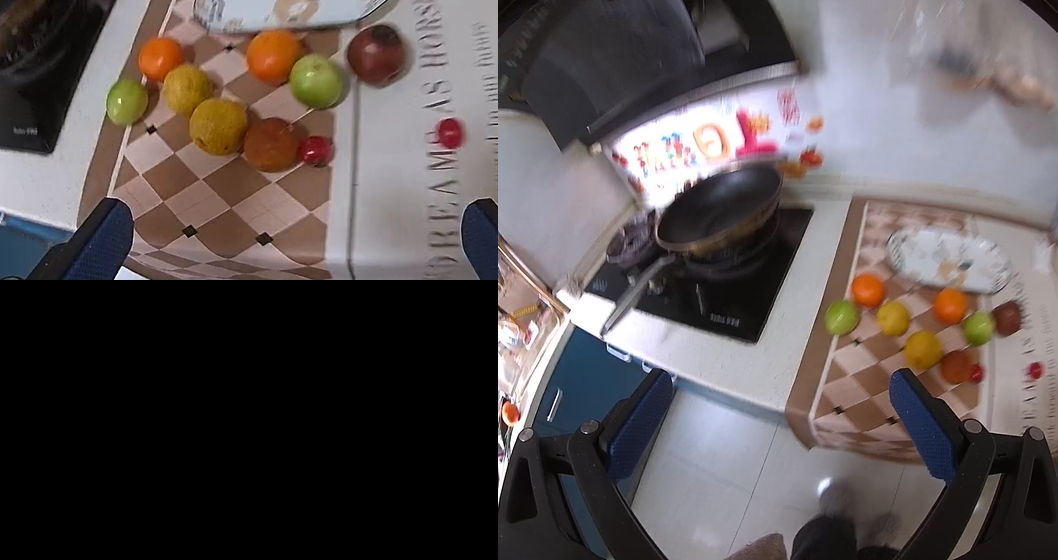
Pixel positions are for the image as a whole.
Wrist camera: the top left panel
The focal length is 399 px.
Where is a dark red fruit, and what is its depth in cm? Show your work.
Pixel: (378, 55)
Edge pixels: (353, 73), (403, 38)
Apparent span = √((403 − 353)² + (73 − 38)²) = 61 px
Real span ≈ 6.5 cm
Depth = focal length × real span ÷ apparent span = 399 × 6.5 ÷ 61 = 42.5 cm
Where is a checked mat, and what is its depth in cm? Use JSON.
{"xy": [228, 205], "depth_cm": 40.1}
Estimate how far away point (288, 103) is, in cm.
45.2
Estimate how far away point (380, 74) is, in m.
0.407
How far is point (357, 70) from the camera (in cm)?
41.8
